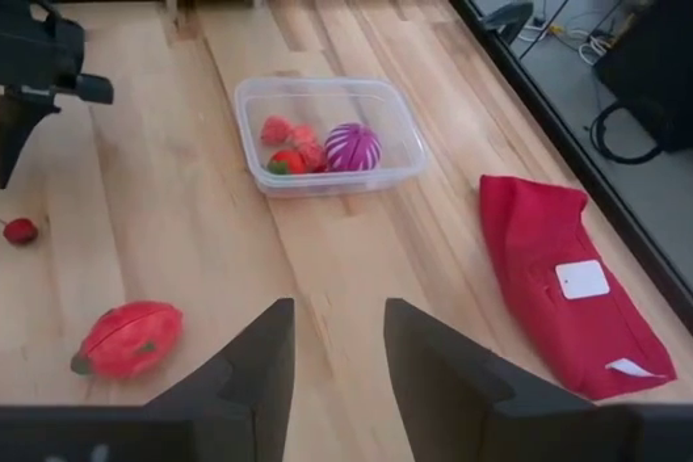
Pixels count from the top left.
Q: Which side edge, left or right, would the red cloth located at 589,332 leave the frame through if it took the longest horizontal path out?
A: Left
Q: Where should a robot be, left or right of the large red oval fruit located at 134,334, to push it away from the side edge of the picture it's nearest?
A: Left
Q: Which way should the red cloth located at 589,332 slide to get farther from the centre of the photo, left or right?
A: Right
